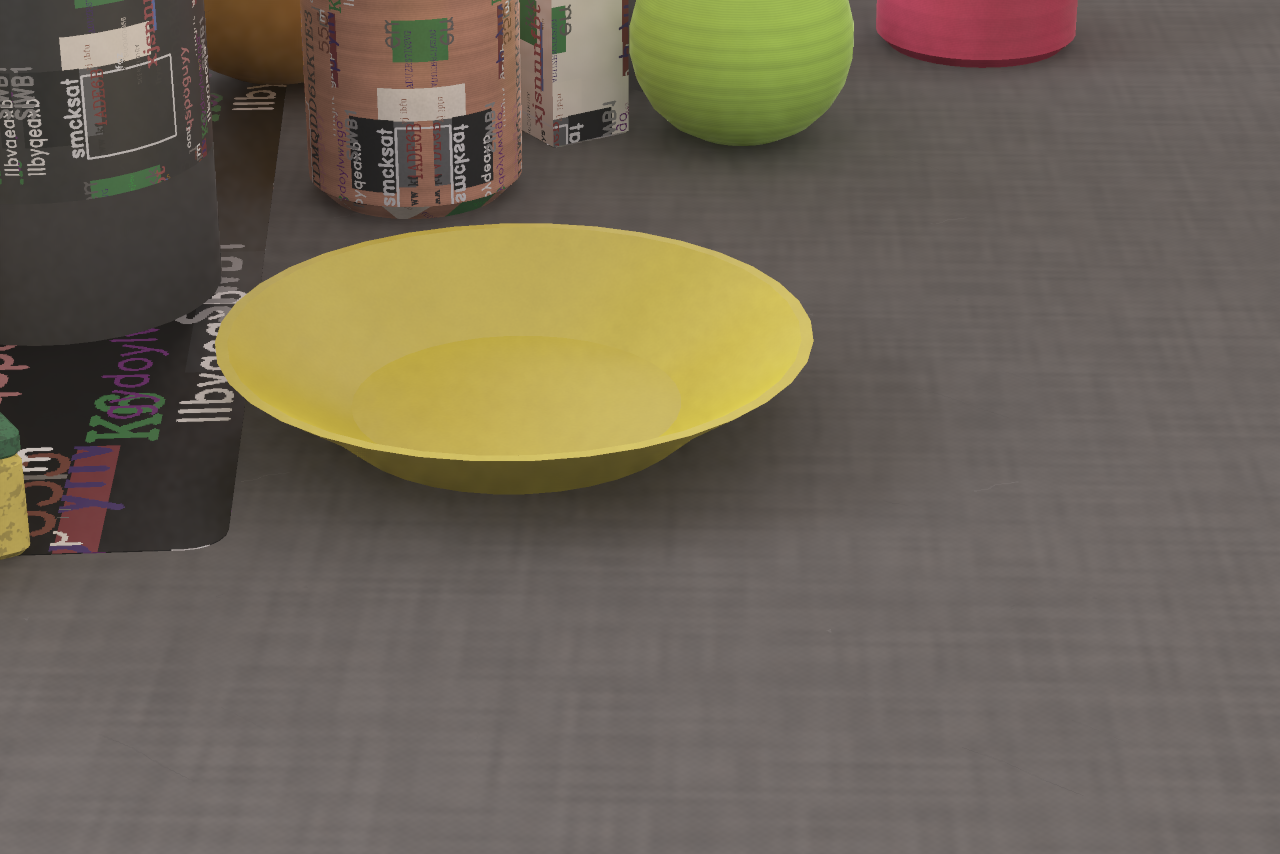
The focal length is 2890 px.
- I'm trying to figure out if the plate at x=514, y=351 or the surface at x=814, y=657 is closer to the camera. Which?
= surface at x=814, y=657
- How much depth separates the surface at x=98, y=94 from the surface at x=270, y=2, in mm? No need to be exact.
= 175
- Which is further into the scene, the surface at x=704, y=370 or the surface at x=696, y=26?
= surface at x=696, y=26
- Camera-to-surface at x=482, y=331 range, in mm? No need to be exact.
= 762
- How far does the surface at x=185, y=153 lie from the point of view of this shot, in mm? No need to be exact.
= 769
